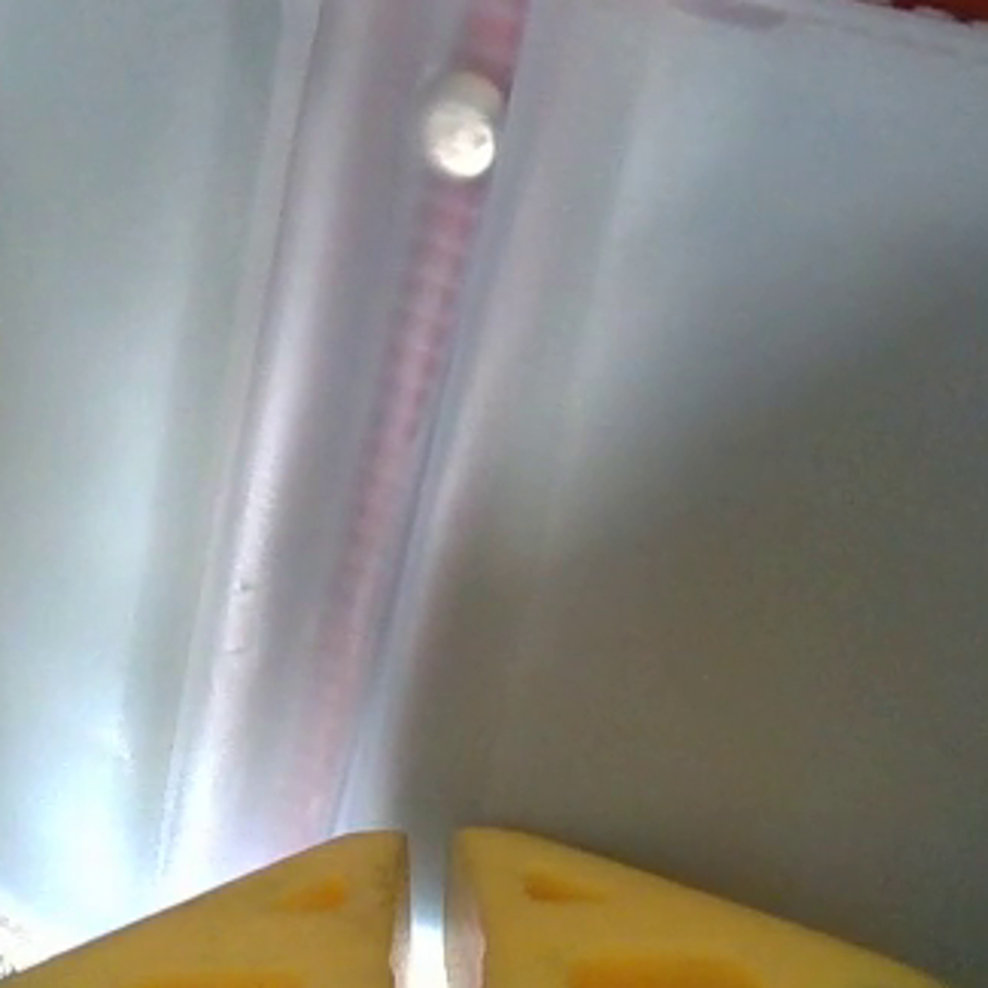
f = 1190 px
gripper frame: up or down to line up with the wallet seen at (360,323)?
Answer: up
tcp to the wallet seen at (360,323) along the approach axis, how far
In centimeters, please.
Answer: 1.0
